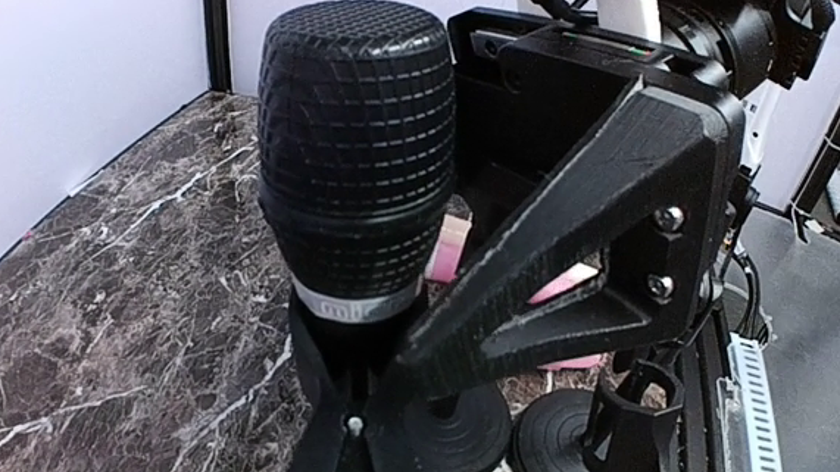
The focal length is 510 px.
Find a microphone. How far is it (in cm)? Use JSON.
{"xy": [355, 78], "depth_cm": 7.8}
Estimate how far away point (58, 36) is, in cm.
45.4
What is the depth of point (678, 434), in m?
0.385
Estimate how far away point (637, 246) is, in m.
0.109
